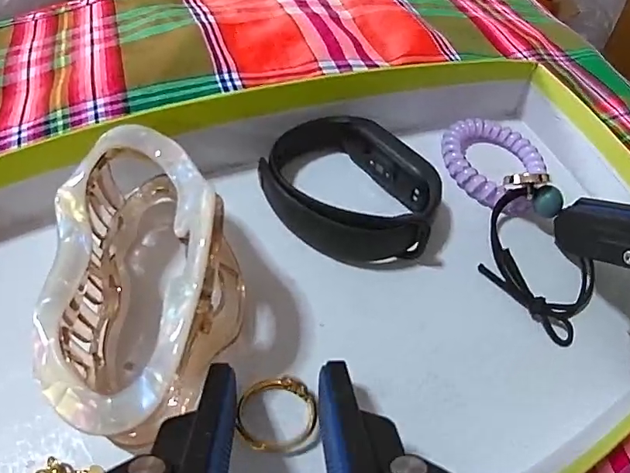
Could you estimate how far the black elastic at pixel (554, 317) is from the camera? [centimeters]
15.1 cm
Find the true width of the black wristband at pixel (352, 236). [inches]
2.6 in
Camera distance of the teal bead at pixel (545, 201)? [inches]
6.5 in
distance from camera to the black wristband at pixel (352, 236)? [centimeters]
15.3 cm
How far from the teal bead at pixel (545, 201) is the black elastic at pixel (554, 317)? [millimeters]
46 mm
